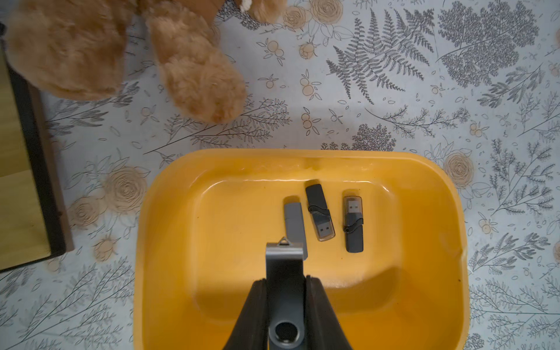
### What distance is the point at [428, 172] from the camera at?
around 16.5cm

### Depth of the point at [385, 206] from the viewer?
around 21.0cm

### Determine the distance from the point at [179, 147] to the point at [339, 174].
around 16.4cm

